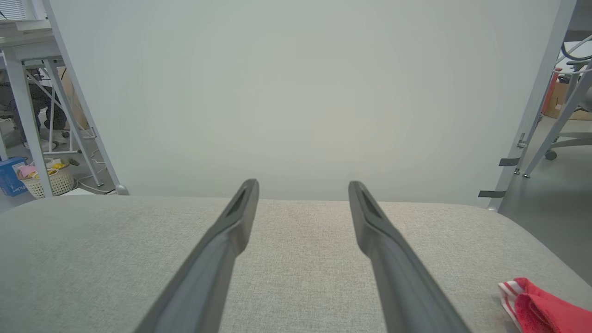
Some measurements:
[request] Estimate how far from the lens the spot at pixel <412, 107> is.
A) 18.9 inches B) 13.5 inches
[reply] A) 18.9 inches
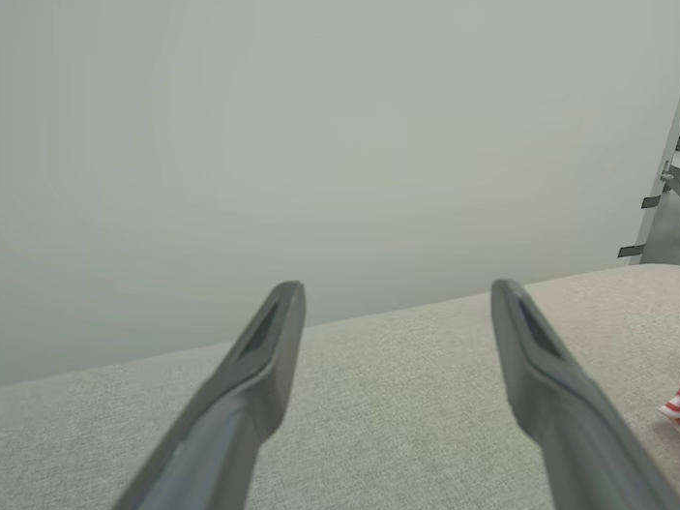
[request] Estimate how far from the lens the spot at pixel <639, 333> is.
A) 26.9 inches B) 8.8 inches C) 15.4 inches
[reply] C) 15.4 inches
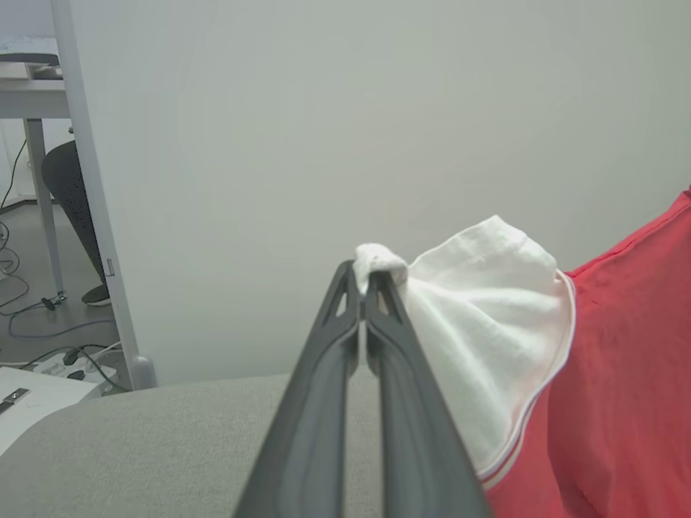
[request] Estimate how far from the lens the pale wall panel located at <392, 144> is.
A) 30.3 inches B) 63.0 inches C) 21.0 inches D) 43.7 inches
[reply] C) 21.0 inches
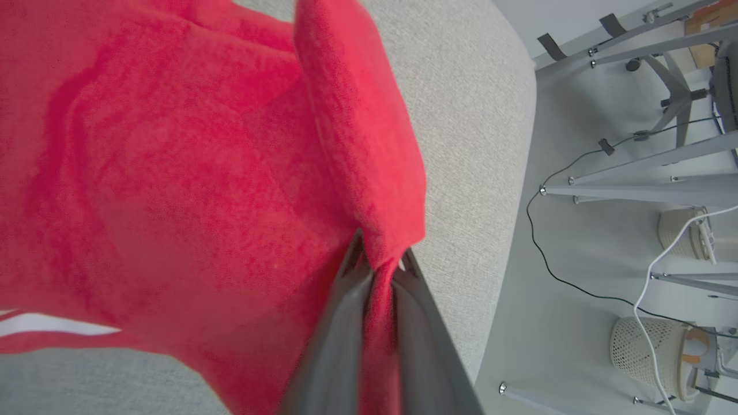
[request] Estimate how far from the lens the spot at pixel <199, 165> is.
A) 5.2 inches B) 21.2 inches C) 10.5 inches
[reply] A) 5.2 inches
